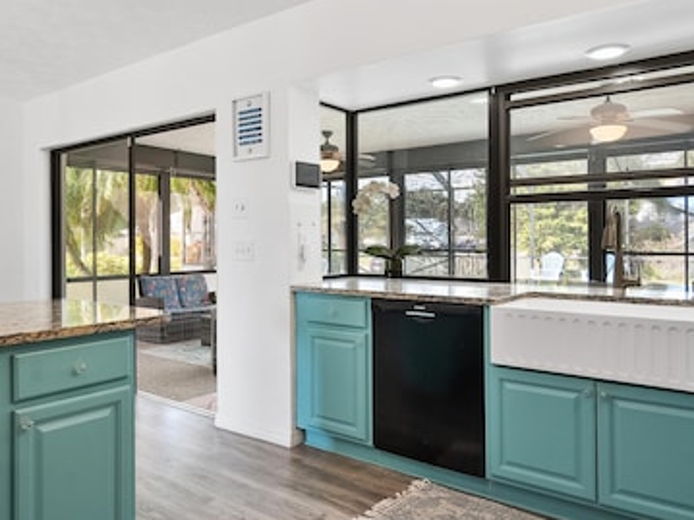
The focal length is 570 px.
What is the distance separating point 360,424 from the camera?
3004mm

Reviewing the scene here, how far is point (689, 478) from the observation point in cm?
211

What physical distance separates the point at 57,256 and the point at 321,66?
3.34 meters

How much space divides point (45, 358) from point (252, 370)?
5.74ft

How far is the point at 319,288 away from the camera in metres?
3.12

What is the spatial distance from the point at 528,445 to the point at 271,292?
158 centimetres

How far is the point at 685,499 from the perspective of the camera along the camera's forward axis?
83.2 inches

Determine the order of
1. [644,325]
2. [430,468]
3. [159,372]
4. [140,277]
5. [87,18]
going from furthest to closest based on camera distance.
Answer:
[140,277], [159,372], [87,18], [430,468], [644,325]

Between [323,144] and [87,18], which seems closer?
[87,18]

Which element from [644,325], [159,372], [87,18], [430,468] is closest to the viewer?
[644,325]

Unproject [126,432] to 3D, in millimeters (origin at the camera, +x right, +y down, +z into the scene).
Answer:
(-737, 572, 1926)

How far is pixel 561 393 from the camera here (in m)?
2.37

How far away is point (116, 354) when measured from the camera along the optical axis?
1901mm

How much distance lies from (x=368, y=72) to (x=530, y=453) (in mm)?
2005

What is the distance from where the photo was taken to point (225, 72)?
343 cm

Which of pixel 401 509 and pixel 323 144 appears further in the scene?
pixel 323 144

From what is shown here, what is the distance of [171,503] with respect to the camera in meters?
2.54

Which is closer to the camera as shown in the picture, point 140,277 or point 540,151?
point 540,151

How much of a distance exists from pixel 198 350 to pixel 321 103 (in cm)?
318

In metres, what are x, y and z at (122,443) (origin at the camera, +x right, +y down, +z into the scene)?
(-0.75, 0.61, 1.92)

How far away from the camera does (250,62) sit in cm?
331

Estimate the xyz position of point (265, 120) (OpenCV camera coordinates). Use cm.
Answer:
(-46, -79, 321)

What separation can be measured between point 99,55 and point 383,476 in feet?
10.7
